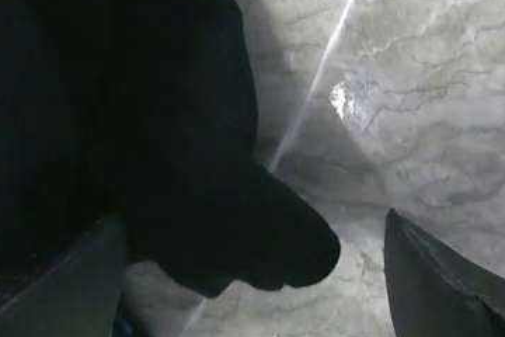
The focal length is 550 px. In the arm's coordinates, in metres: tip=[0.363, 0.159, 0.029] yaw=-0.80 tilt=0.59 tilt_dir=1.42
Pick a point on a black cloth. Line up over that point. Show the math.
Black cloth: at (31, 70)
Going straight down, the gripper lands at: (252, 227)
Offset right in the image: about -0.039 m
Offset up in the image: about 0.046 m
Image right, in the arm's axes = (cos(yaw), sin(yaw)) = (cos(-0.80), sin(-0.80)) = (0.697, -0.717)
Image up, in the arm's axes = (-sin(yaw), cos(yaw)) = (0.717, 0.697)
Move = offset right * image right + offset up * image up = -0.039 * (0.697, -0.717) + 0.046 * (0.717, 0.697) = (0.006, 0.060) m
Goal = tip + move = (0.363, 0.159) + (0.006, 0.060) = (0.369, 0.219) m
Length of the move = sqrt(0.006^2 + 0.060^2) = 0.060 m
Lined up to begin with (within 0.02 m)? 0.060 >= 0.02, so no
